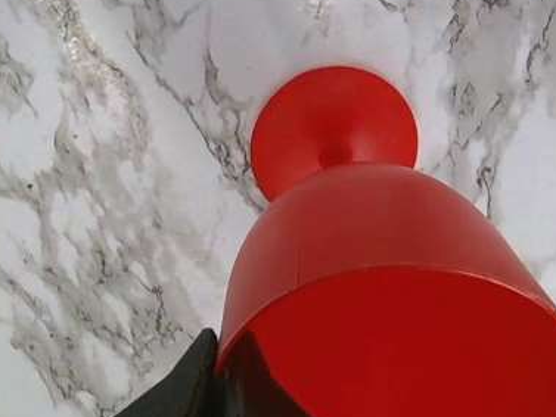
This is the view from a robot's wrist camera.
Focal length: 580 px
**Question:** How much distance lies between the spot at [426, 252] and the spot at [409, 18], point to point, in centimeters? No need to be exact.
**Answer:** ~16 cm

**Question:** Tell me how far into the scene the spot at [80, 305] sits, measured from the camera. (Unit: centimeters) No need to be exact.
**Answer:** ~29 cm

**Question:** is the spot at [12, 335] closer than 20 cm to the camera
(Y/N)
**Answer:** N

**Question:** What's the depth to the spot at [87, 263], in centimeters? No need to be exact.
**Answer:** ~28 cm

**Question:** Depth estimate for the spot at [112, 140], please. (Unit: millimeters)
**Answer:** ~262 mm

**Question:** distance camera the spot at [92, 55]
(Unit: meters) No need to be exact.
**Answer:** ~0.25 m

